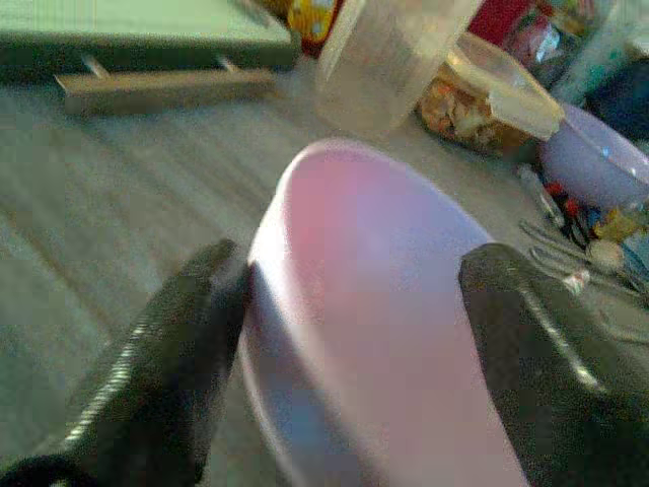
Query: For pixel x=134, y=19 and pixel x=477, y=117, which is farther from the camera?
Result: Pixel x=477, y=117.
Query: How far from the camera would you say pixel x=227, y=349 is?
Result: 0.079 meters.
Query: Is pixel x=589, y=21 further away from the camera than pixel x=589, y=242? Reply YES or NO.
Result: YES.
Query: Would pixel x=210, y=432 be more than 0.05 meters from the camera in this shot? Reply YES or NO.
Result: YES.
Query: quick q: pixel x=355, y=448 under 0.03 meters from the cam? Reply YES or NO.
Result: NO.
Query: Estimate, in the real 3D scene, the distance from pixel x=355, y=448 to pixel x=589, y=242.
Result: 0.381 meters.
